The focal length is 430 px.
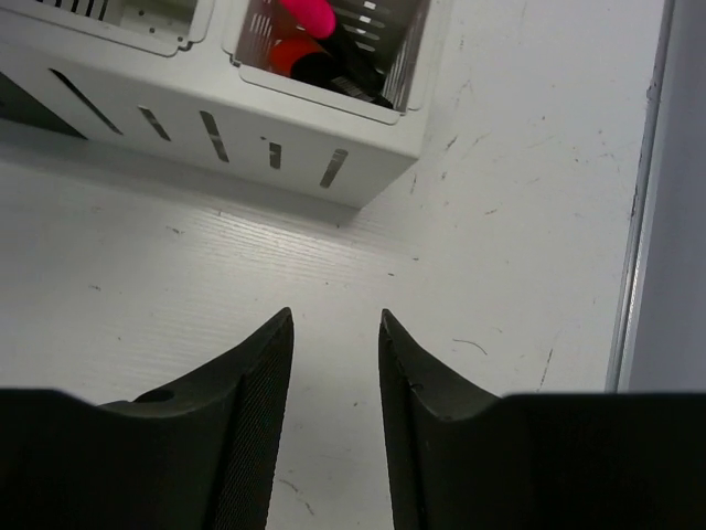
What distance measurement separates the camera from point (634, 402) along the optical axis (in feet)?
0.11

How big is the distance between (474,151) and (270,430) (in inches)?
11.13

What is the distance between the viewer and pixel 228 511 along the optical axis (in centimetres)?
7.7

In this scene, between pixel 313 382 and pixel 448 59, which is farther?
pixel 448 59

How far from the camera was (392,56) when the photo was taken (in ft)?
0.86

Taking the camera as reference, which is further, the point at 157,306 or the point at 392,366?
the point at 157,306

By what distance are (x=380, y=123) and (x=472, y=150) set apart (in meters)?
0.17

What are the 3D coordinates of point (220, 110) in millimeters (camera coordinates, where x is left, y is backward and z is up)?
(56, -182, 68)

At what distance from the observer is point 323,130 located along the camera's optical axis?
18.0cm

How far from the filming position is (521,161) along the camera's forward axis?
33.7 centimetres

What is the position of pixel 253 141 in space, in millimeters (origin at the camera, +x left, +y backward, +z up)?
(50, -213, 64)

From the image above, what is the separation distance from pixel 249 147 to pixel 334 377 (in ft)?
0.54

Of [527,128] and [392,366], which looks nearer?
[392,366]

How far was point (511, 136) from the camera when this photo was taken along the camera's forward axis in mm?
337

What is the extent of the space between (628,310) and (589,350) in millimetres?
51

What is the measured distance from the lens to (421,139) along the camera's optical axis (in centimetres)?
18.6

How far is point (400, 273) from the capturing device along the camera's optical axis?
315mm

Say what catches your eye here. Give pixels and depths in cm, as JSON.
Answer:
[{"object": "table", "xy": [496, 277], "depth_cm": 32.9}]
